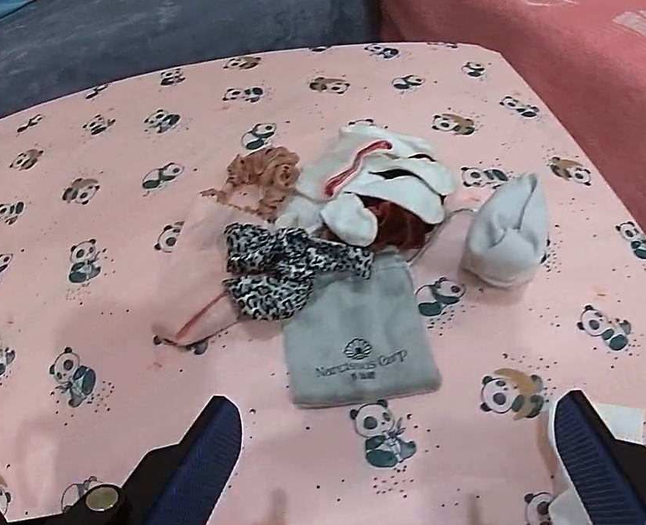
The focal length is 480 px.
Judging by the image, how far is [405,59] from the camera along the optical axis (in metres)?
0.431

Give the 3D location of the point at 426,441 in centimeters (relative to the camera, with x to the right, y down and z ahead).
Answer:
(4.7, 8.6, 21.2)

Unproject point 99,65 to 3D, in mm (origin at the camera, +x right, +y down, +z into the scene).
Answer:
(-281, -237, 504)

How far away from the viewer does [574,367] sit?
0.749 ft

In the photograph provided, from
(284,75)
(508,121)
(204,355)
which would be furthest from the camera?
(284,75)

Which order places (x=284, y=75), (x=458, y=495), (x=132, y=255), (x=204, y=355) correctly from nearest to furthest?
(x=458, y=495) < (x=204, y=355) < (x=132, y=255) < (x=284, y=75)

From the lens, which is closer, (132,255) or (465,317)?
(465,317)

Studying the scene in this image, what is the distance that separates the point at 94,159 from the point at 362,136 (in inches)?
8.65

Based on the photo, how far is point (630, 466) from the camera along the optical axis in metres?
0.071

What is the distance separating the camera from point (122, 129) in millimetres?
374

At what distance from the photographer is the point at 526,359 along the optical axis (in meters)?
0.234

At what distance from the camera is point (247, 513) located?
0.196 meters

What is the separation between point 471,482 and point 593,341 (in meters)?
0.111

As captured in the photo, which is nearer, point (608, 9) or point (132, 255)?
point (132, 255)

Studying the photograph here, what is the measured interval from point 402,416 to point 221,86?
0.322 metres

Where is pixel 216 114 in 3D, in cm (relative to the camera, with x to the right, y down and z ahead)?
(-9.0, -12.1, 37.4)

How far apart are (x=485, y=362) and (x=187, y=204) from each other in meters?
0.213

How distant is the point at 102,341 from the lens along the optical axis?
252 mm

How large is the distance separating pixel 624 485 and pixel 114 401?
0.236 metres

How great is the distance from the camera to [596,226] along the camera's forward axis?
29.0 cm

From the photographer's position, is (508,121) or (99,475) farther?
(508,121)

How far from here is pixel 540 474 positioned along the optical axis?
0.196 meters

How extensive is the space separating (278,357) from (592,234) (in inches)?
8.69
